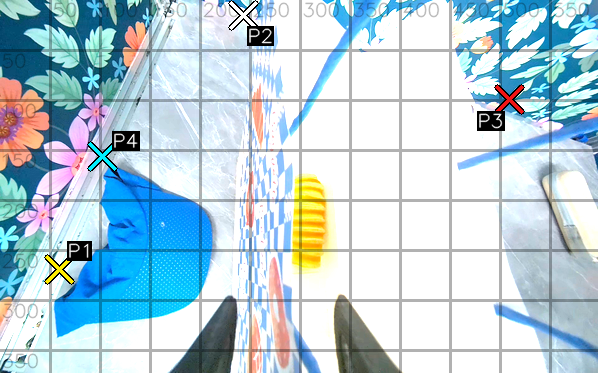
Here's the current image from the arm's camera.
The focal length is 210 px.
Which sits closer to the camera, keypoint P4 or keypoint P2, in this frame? keypoint P4
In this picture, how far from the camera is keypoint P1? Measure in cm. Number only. 30.9
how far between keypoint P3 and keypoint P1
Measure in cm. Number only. 100.6
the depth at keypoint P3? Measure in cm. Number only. 54.6
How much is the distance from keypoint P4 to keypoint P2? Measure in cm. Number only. 39.6
